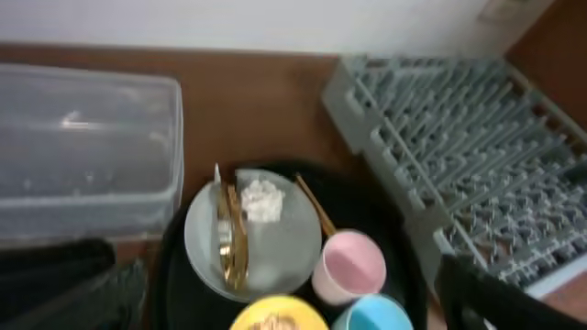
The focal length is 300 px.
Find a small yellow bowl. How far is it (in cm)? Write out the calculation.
Pixel: (282, 305)
Opposite edges: (240, 313), (317, 313)
Size in pixels = 317 − 240 = 77 px
True size ≈ 8.7 cm
Depth = focal length × true size ÷ size in pixels = 300 × 8.7 ÷ 77 = 33.9 cm
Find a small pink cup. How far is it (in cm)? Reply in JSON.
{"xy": [349, 274], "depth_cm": 39.6}
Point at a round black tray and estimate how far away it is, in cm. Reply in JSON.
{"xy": [188, 307], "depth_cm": 34.7}
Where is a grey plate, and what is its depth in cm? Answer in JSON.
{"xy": [284, 241], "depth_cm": 42.7}
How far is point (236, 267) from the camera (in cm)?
37.3
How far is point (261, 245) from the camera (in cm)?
41.5
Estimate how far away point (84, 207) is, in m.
0.30
